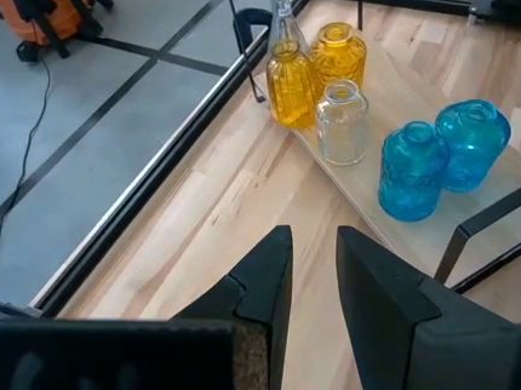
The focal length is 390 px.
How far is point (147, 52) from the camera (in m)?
2.271
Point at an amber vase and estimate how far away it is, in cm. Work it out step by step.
Position in the image: (337, 50)
Opposite edges: (310, 50), (365, 56)
Span in the image = √((365 - 310)² + (56 - 50)²) = 55 px
True span ≈ 6.8 cm
Depth = focal length · true span / span in the image = 390 · 6.8 / 55 = 48.2 cm
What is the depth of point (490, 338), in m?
0.042
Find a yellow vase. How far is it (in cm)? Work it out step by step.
Position in the image: (292, 76)
Opposite edges: (294, 41), (294, 127)
Span in the image = 127 - 41 = 86 px
True span ≈ 10.9 cm
Depth = focal length · true span / span in the image = 390 · 10.9 / 86 = 49.4 cm
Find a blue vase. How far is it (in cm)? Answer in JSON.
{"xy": [471, 125], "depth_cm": 36.9}
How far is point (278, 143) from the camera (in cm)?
57.5
